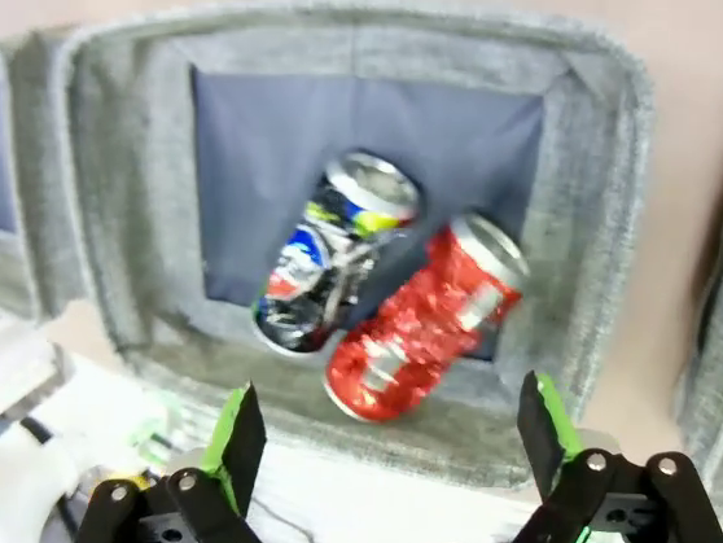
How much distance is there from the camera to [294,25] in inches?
8.81

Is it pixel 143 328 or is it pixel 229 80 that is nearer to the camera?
pixel 229 80

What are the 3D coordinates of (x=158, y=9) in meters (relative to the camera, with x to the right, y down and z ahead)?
(-0.138, -0.176, 0.264)

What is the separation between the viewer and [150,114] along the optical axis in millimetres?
274

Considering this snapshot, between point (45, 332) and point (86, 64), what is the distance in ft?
1.199

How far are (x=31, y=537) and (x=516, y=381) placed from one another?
0.548m

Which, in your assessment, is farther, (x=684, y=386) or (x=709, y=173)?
(x=684, y=386)

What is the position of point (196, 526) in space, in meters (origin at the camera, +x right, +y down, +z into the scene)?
(-0.033, 0.050, 0.080)

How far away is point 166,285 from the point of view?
0.322 meters

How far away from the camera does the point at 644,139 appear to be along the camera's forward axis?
0.470 feet

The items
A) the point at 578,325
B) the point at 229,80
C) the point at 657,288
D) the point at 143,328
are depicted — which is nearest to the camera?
the point at 578,325

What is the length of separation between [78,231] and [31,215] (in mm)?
67

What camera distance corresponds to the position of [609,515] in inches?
3.33

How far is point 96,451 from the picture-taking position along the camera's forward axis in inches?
21.19

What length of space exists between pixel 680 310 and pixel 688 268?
0.084 ft

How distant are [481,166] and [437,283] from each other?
66mm

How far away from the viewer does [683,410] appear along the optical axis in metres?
0.228

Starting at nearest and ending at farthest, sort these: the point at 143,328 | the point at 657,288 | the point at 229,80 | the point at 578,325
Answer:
1. the point at 578,325
2. the point at 657,288
3. the point at 229,80
4. the point at 143,328

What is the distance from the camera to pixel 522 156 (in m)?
0.224

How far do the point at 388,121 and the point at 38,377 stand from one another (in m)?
2.551

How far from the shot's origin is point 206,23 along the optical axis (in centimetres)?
19.9

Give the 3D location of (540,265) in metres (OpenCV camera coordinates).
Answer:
(0.094, -0.003, 0.236)
